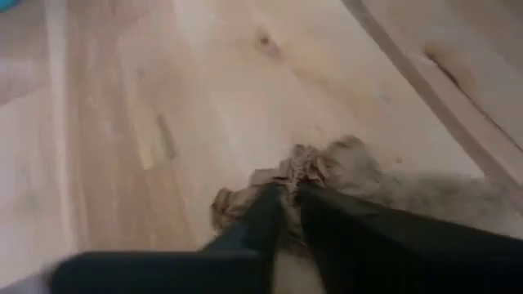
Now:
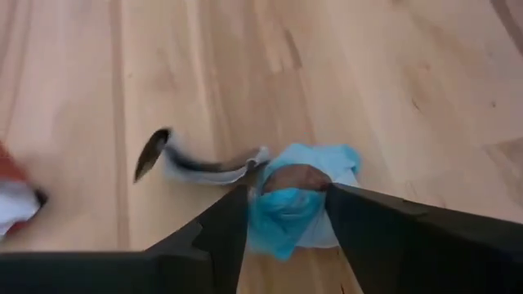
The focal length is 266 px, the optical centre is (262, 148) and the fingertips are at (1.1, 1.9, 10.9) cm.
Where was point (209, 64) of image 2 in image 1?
[75, 173]
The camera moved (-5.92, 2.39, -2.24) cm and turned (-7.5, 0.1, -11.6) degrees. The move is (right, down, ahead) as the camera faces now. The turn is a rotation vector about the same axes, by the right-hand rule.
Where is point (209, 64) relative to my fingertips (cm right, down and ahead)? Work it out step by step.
Same point in image 1: (75, 173)
Lens distortion: small
Without the rotation = (75, 173) rotated by (7.5, -0.1, 11.6) degrees = (76, 100)
Disparity in x = 76 - 209 = -133 px
Pixels from centre = 76 - 262 = -186 px
Depth = (focal length × move right - pixels from centre × move ahead) / disparity = (266 × (-5.92) - (-186) × (-2.24)) / (-133) = (-1574.72 - 416.64) / (-133) = -1991.36 / (-133) = 15.0 cm
Right of the camera = (x - centre x) × depth / focal length = (209 - 262) × 15.0 / 266 = -3.0 cm
Down from the camera = (y - centre y) × depth / focal length = (64 - 148) × 15.0 / 266 = -4.7 cm
Offset = (right, down, depth) - fingertips = (-3.0, -4.7, 15.0) - (1.1, 1.9, 10.9) = (-4.1, -6.6, 4.1) cm
Between the fingers? no
